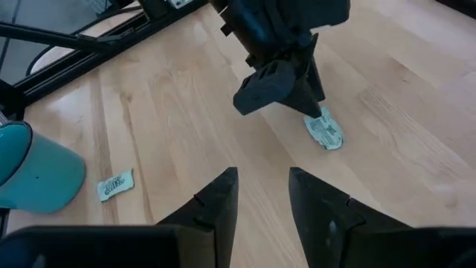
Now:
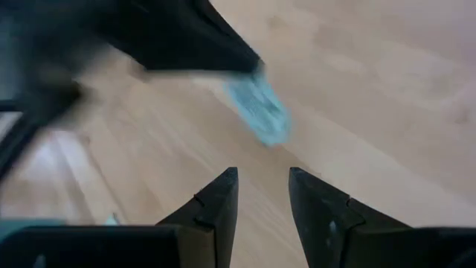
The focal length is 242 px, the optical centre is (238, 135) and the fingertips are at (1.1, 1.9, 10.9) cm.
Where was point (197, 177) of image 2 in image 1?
[217, 163]
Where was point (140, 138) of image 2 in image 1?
[179, 115]
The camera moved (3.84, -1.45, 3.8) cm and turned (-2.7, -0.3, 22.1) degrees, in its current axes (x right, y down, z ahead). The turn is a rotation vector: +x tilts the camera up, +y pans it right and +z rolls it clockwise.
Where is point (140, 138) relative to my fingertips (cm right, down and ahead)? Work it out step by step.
Match in image 1: (179, 115)
Lens distortion: small
Without the rotation = (179, 115) rotated by (2.7, 0.3, -22.1) degrees = (175, 127)
Disparity in x = 175 - 140 = 35 px
Pixels from centre = 175 - 238 = -63 px
Depth = (focal length * move right - pixels from centre * move ahead) / disparity = (242 * 3.84 - (-63) * 3.8) / 35 = (929.28 - (-239.4)) / 35 = 1168.68 / 35 = 33.4 cm
Right of the camera = (x - centre x) * depth / focal length = (140 - 238) * 33.4 / 242 = -13.5 cm
Down from the camera = (y - centre y) * depth / focal length = (138 - 135) * 33.4 / 242 = 0.4 cm
From the fingertips = (right, down, depth) - fingertips = (-13.5, 0.4, 33.4) - (1.1, 1.9, 10.9) = (-14.6, -1.5, 22.5) cm
Between the fingers? no
